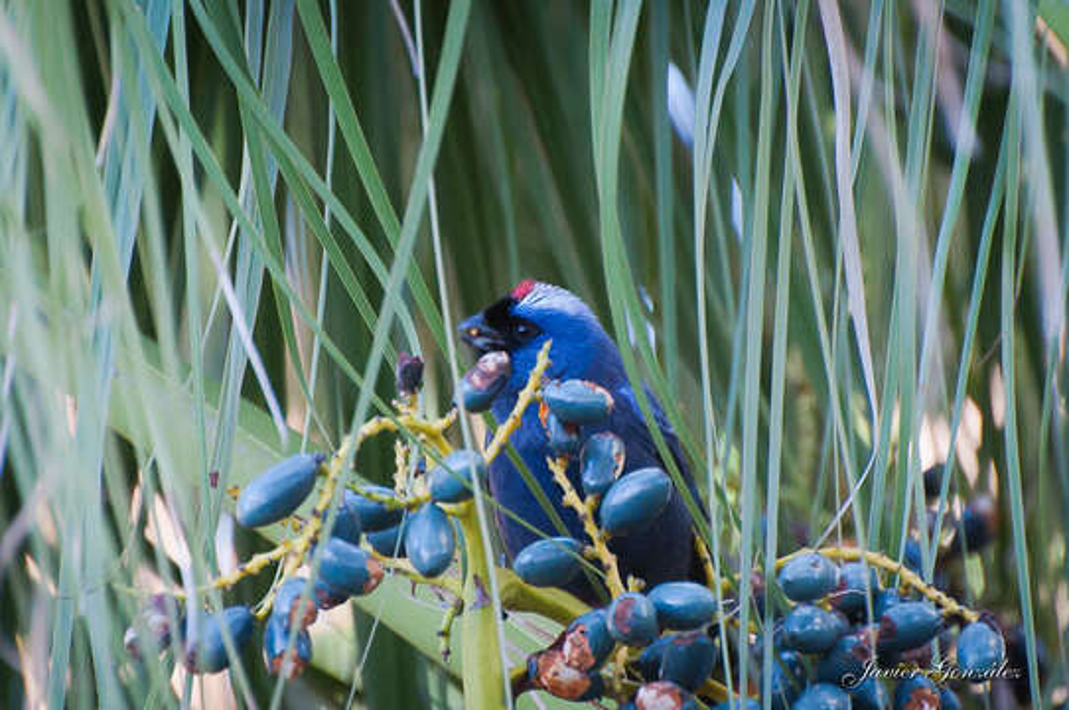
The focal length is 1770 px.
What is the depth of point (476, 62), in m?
0.68
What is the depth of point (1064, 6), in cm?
48.8
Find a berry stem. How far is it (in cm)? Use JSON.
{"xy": [898, 570], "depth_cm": 49.9}
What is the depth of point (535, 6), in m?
0.68
